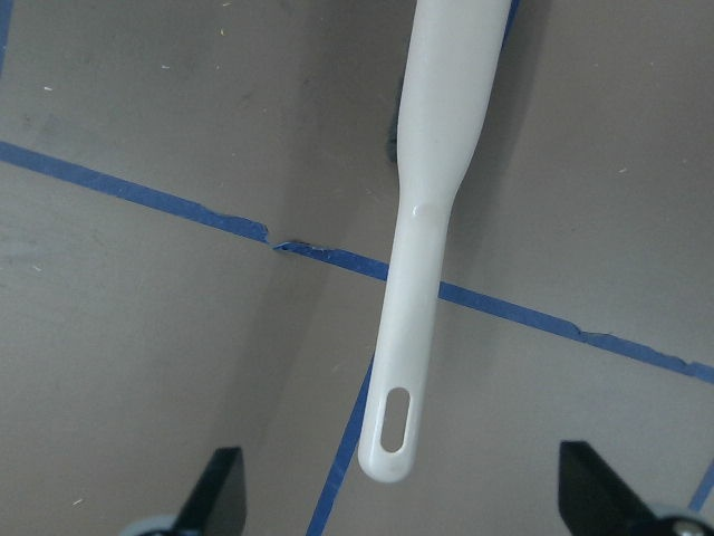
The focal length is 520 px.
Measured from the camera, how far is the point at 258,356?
29.8 centimetres

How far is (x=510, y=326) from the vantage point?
301mm

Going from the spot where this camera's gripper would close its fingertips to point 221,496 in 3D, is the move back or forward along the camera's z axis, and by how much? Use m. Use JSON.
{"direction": "back", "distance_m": 0.037}

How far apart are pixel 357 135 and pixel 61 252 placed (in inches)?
6.70

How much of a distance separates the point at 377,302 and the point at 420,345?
75mm

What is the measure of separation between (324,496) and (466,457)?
0.092 metres

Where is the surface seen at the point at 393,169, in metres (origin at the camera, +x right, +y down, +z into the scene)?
(0.019, -0.053, 0.276)

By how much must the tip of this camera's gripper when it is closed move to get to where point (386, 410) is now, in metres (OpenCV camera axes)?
(0.000, 0.003, 0.063)

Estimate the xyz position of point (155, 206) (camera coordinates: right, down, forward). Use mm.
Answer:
(-107, -34, 274)

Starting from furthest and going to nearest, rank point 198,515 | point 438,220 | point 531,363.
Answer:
point 531,363 > point 438,220 > point 198,515

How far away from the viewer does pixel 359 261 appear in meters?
0.287

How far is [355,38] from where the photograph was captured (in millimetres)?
259

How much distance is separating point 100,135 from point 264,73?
3.54 inches

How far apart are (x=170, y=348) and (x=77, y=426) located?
75mm

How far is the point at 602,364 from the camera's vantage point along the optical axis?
1.016 feet

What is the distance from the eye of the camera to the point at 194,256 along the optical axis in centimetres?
28.2

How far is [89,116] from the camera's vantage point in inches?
10.32

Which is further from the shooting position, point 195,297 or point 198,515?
point 195,297

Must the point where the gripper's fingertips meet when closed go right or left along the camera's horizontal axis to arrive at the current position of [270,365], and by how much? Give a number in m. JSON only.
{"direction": "left", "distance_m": 0.063}

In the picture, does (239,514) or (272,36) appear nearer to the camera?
(239,514)

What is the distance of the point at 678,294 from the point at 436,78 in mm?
198

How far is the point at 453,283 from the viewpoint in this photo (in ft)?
0.960

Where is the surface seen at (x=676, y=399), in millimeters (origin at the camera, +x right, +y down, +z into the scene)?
(196, 80, 318)

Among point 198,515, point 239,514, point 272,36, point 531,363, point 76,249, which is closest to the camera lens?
point 198,515

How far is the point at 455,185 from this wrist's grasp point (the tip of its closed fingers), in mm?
120

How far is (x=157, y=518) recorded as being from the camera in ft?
1.053

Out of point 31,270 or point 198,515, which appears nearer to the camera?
point 198,515
